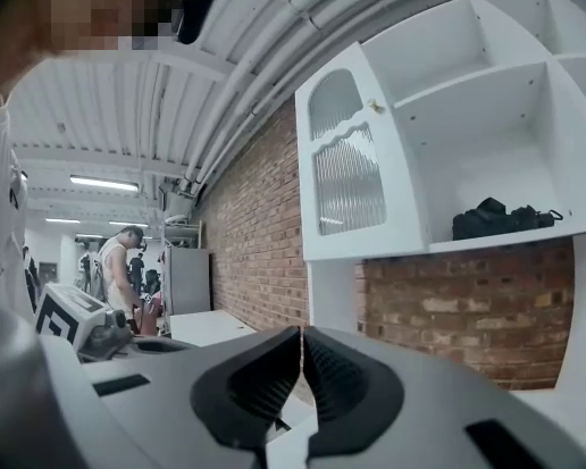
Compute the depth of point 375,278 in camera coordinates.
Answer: It's roughly 2.0ft from the lens.
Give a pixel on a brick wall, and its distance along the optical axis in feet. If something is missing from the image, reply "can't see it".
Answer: 257,217, 4.5ft
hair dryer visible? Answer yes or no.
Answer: No
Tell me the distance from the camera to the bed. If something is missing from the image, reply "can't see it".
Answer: can't see it
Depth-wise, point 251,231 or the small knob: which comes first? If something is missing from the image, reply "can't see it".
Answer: The small knob.
